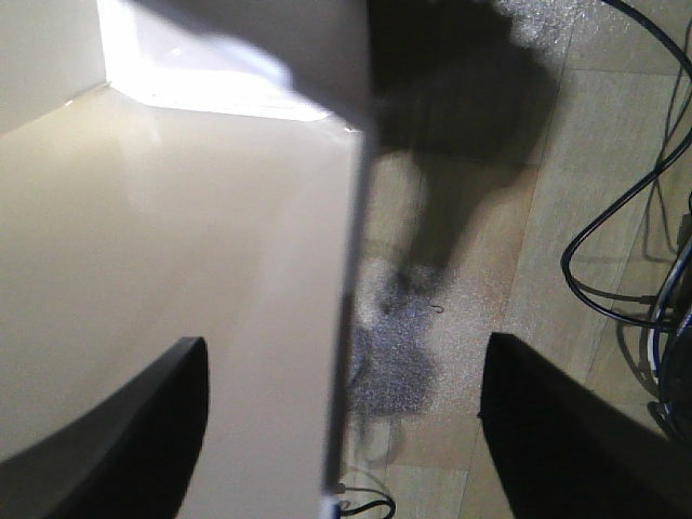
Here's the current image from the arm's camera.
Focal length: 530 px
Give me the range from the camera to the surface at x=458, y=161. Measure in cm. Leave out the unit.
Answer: 63.3
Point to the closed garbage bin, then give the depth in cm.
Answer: can't see any closed garbage bin
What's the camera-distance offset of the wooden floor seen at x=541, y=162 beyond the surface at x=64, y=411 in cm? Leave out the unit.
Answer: 39.9
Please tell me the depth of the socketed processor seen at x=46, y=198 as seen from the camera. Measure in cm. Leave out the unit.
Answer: can't see any socketed processor
